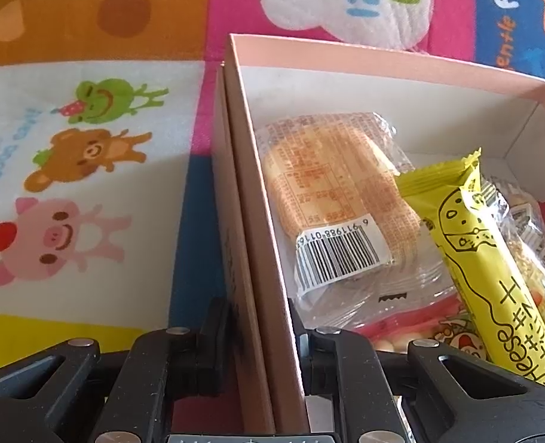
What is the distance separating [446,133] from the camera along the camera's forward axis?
232mm

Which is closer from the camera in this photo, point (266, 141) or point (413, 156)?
point (266, 141)

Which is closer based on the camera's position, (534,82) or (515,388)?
(515,388)

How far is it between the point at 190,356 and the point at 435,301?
0.104 m

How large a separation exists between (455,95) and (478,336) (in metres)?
0.130

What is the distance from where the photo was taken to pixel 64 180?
21.0 centimetres

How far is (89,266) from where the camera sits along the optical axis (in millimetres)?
177

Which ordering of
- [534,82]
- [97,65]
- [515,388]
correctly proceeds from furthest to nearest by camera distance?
[97,65] > [534,82] > [515,388]

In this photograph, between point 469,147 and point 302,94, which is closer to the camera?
point 302,94

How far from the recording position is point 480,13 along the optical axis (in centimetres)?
29.2

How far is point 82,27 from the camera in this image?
0.262 m

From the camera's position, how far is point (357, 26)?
11.33 inches

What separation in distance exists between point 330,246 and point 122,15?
21.6 cm

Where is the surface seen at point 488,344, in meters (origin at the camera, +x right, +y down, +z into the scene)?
(0.077, 0.044, 0.142)

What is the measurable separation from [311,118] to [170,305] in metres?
0.102

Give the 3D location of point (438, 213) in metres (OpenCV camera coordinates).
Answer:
(0.059, -0.002, 0.151)

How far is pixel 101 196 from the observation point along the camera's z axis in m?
0.203

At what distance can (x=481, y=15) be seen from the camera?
292mm

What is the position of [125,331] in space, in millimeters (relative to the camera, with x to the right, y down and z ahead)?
(-55, 42, 160)

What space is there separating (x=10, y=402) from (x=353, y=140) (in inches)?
6.39

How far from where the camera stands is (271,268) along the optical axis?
106mm

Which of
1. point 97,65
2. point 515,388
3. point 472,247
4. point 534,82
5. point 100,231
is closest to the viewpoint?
point 515,388

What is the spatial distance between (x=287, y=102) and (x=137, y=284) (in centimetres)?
10.5
